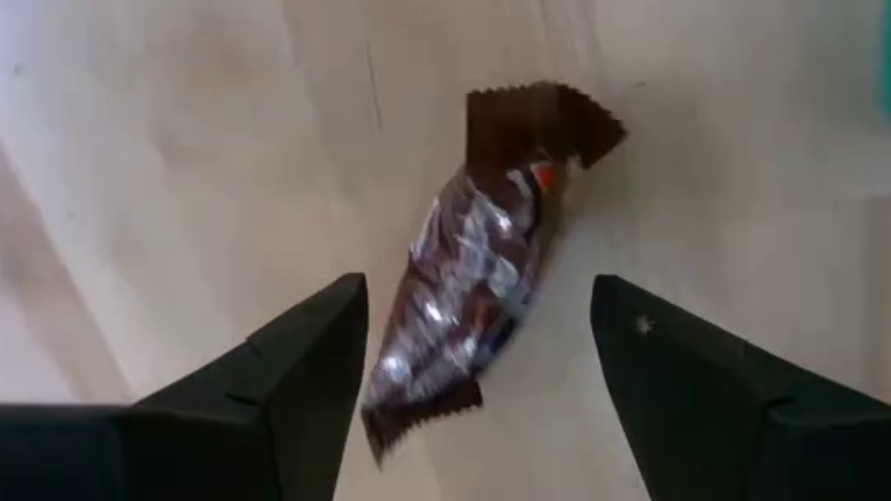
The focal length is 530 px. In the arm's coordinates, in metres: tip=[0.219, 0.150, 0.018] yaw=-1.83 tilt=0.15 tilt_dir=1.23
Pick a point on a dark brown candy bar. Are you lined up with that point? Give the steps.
Dark brown candy bar: at (476, 280)
Going straight down, the gripper lands at: (489, 286)
Gap right in the picture ≈ -0.003 m
Gap up in the picture ≈ 0.001 m
Picture right, in the arm's axes = (cos(yaw), sin(yaw)) = (cos(-1.83), sin(-1.83)) = (-0.256, -0.967)
Picture up, in the arm's axes = (-sin(yaw), cos(yaw)) = (0.967, -0.256)
Move = gap right × picture right + gap up × picture up = -0.003 × (-0.256, -0.967) + 0.001 × (0.967, -0.256) = (0.002, 0.003) m
Goal = tip + move = (0.219, 0.150) + (0.002, 0.003) = (0.221, 0.153) m
Length of the move = √(0.002² + 0.003²) = 0.004 m
Lined up (within 0.02 m)? 0.004 < 0.02, so yes
